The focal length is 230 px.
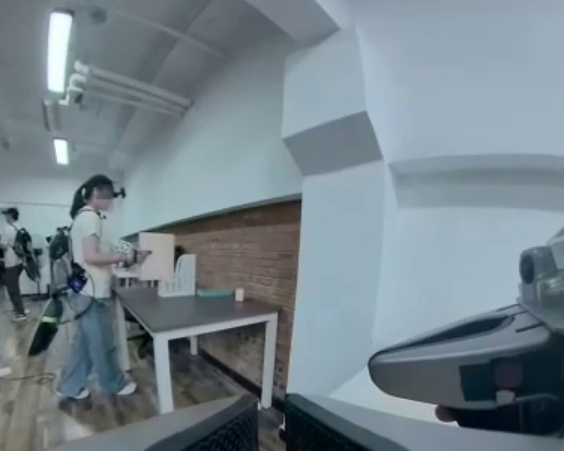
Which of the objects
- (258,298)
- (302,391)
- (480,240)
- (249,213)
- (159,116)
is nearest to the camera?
(480,240)

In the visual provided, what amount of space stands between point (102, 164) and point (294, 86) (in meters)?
5.603

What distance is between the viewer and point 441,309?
2.608 feet

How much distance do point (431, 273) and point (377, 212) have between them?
0.350 metres

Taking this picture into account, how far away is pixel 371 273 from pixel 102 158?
19.341ft

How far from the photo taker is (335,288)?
0.955m

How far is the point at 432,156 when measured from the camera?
0.805 m

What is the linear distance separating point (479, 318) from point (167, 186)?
10.073ft

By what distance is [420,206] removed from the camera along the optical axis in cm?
94.2

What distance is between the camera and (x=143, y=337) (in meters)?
2.038

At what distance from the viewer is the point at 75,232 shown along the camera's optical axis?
115.9 cm

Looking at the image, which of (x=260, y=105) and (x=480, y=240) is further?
(x=260, y=105)

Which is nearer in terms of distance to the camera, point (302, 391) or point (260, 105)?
point (302, 391)

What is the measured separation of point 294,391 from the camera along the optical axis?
3.197 ft

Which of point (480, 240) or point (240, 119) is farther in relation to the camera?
point (240, 119)

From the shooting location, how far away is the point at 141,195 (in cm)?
357.6

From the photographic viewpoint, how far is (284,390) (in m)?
1.239

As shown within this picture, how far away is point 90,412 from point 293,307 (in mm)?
1553

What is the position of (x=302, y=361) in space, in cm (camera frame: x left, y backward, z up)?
(-10.9, -98.9, -66.9)

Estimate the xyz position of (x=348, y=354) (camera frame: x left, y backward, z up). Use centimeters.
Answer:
(-29.4, -84.3, -53.4)

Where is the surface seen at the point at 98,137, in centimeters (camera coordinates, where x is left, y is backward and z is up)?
(331.7, -355.7, 183.3)

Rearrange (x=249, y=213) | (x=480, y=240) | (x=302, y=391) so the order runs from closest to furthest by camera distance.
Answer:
(x=480, y=240) < (x=302, y=391) < (x=249, y=213)

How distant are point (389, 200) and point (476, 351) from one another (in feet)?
3.053
